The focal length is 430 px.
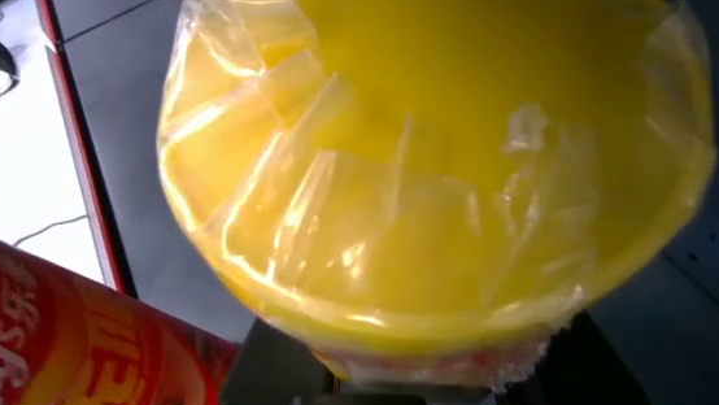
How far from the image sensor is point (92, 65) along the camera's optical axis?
0.424 meters

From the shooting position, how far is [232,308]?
26.6 centimetres

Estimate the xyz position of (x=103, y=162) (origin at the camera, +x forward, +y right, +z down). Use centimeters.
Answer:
(35.1, -20.7, -3.2)

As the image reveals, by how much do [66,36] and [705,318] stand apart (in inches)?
23.36

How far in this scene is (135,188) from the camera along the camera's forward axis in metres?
0.331

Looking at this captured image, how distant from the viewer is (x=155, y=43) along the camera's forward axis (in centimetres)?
42.7

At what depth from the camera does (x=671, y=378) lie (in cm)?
20.3

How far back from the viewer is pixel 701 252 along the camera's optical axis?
20.4 centimetres

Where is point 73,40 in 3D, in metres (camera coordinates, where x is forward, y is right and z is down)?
(0.453, -0.297, -0.168)

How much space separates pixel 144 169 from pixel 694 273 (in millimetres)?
370

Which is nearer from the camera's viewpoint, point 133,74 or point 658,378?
point 658,378

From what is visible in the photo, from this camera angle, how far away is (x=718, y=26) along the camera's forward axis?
15.1 centimetres

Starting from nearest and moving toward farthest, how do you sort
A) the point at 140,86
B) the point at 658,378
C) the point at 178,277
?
the point at 658,378 → the point at 178,277 → the point at 140,86

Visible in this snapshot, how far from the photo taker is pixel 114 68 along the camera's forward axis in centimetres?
41.6

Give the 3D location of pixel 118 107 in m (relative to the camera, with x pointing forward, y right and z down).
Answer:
(0.385, -0.213, -0.084)

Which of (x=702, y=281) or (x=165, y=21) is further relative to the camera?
(x=165, y=21)

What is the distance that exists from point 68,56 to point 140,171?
200mm

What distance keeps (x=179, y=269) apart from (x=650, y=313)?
0.928 feet

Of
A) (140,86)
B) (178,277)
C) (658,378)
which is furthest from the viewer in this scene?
(140,86)

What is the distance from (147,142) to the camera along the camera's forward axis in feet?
1.165

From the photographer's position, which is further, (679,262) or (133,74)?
(133,74)

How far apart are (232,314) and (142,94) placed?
239 mm

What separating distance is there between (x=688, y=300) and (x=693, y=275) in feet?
0.045
